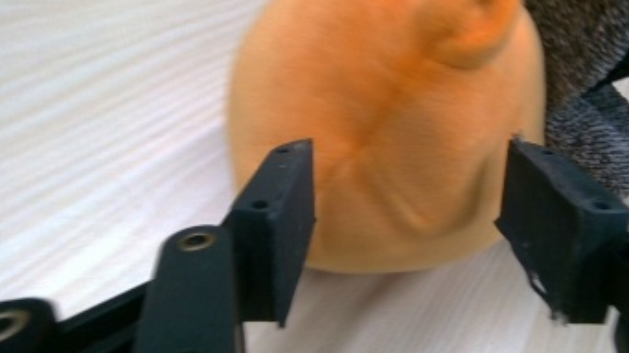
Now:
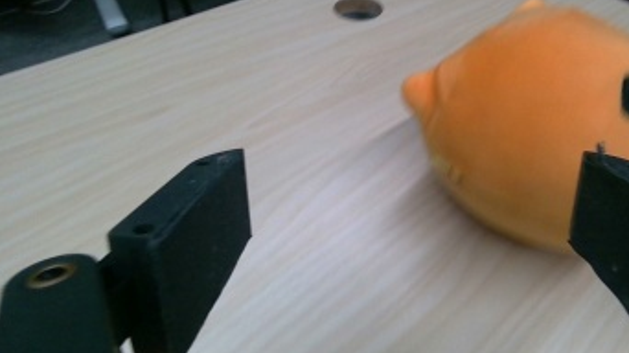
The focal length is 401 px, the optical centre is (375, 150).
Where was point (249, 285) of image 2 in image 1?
out of view
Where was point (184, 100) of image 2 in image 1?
out of view
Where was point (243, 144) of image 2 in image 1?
out of view
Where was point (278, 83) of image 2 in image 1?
out of view
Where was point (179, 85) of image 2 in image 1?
out of view
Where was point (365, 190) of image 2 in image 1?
[14, 130]
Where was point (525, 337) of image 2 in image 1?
hidden
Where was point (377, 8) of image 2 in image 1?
out of view
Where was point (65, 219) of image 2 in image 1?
out of view
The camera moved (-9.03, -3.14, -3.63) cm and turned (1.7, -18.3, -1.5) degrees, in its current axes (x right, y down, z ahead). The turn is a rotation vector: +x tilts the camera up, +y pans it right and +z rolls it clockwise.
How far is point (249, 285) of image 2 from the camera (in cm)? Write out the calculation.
Match in image 1: out of view, so can't triangulate
Depth ≈ 21.0 cm
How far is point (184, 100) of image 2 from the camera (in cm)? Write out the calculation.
Match in image 1: out of view, so can't triangulate
Depth ≈ 30.5 cm
